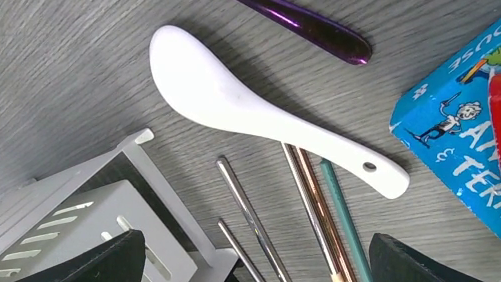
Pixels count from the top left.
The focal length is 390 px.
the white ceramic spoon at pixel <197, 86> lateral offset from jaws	0.03 metres to the left
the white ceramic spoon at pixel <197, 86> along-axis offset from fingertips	0.07 metres
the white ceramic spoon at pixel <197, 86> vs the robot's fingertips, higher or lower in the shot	higher
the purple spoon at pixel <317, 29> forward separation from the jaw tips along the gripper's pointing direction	0.06 metres
